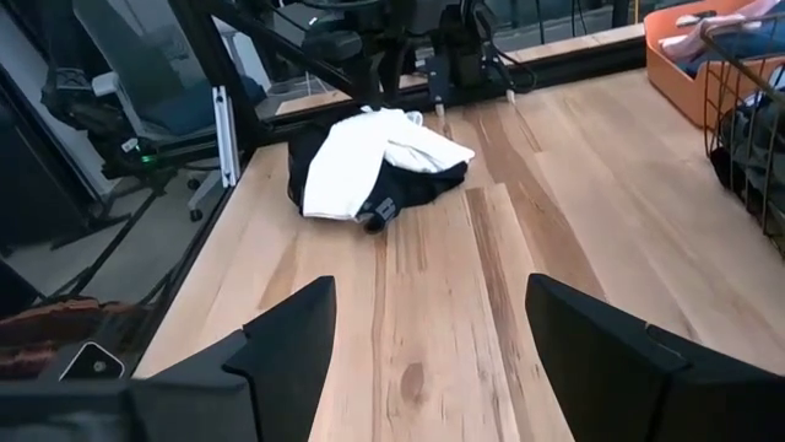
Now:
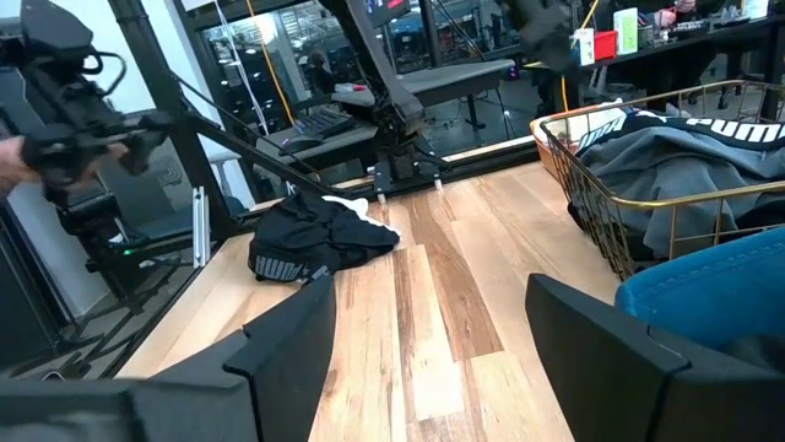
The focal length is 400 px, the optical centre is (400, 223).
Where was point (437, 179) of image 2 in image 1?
[509, 89]
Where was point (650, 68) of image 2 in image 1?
out of view
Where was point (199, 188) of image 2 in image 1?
[219, 88]
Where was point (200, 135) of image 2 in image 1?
[216, 19]
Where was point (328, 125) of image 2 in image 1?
[358, 2]
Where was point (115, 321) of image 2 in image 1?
[141, 200]
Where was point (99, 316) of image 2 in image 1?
[124, 195]
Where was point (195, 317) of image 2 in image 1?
[235, 259]
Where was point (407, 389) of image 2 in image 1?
[519, 410]
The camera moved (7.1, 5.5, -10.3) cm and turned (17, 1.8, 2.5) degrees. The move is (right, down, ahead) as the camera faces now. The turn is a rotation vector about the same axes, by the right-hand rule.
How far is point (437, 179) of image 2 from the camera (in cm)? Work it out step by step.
Match in image 1: (509, 89)
Lens distortion: small
Corrected for the turn = (509, 89) rotated by (-17, -1.8, -2.5) degrees = (487, 209)
Shift in x = 487 - 437 = 50 px
Pixels from centre = 487 - 400 = 87 px
Depth = (focal length · move right - pixels from centre · move ahead) / shift = (400 · 7.1 - 87 · (-10.3)) / 50 = (2840 - (-896.1)) / 50 = 3736.1 / 50 = 74.7 cm
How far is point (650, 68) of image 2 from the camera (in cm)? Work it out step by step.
Match in image 1: out of view, so can't triangulate
Estimated depth ≈ 271.7 cm
